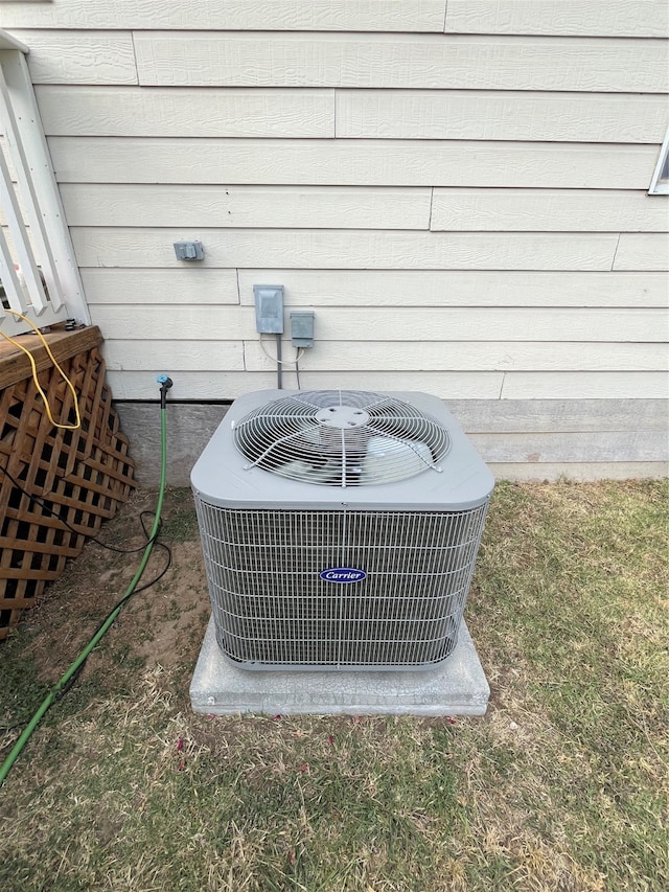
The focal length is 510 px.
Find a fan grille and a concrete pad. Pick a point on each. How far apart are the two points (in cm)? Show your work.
Fan grille: at (342, 438), depth ≈ 140.8 cm
Concrete pad: at (341, 687), depth ≈ 156.3 cm
Difference in the image plane ≈ 75.6 cm
Depth difference = 156.3 - 140.8 = 15.5 cm
Distance = √(difference in the image plane² + depth difference²) = √(75.6² + 15.5²) = 77.2 cm
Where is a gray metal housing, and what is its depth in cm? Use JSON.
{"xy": [338, 555], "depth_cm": 134.1}
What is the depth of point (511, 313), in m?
2.292
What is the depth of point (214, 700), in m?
1.558
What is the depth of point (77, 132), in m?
1.932
